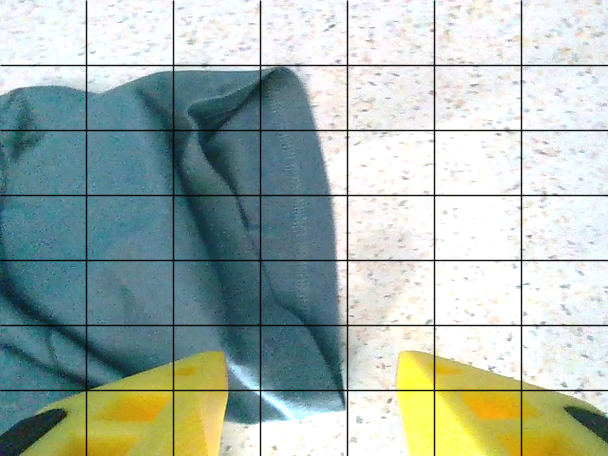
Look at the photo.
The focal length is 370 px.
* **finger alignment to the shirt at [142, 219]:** 0.077 metres left and 0.002 metres up
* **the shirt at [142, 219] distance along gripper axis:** 0.087 metres
